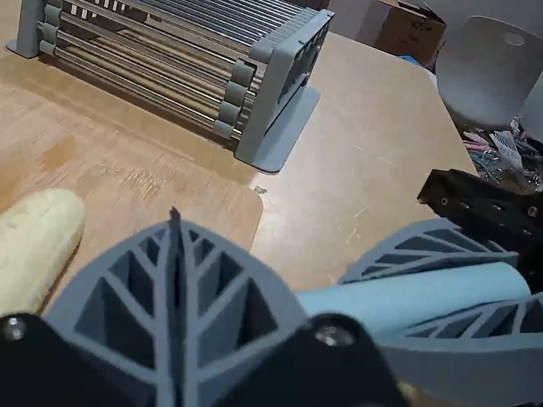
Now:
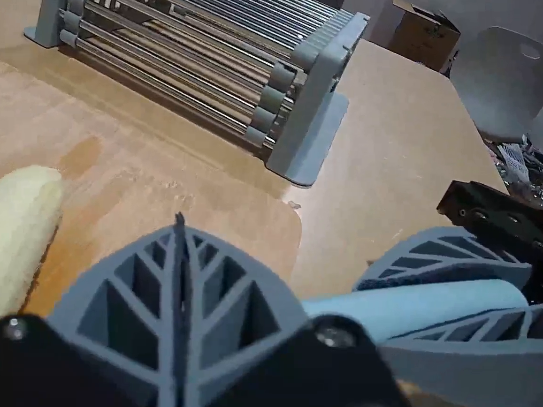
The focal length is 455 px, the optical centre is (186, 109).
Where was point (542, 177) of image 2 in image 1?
[536, 162]
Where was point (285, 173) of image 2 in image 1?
[252, 162]
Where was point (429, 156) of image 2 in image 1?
[402, 145]
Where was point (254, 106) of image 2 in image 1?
[221, 101]
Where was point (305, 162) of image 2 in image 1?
[273, 151]
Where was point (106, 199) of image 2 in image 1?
[81, 188]
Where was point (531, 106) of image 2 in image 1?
[517, 92]
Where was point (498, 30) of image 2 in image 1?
[480, 20]
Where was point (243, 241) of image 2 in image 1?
[206, 220]
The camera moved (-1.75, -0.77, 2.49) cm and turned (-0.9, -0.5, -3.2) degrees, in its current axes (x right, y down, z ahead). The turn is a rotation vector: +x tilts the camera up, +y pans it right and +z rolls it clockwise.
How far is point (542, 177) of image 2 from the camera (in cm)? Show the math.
In image 1: (536, 162)
Lens distortion: too large to triangulate
Depth ≈ 259.7 cm
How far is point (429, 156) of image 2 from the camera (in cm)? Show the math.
In image 1: (402, 145)
Lens distortion: too large to triangulate
Depth ≈ 42.5 cm
